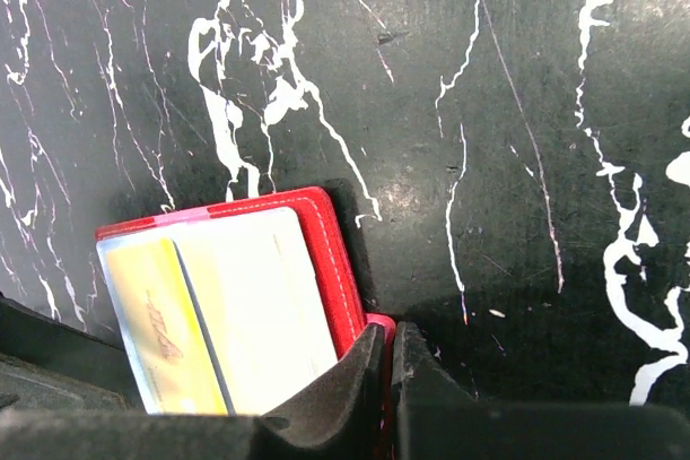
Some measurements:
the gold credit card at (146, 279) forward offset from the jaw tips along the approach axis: 49 mm
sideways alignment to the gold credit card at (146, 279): Left: 104 mm
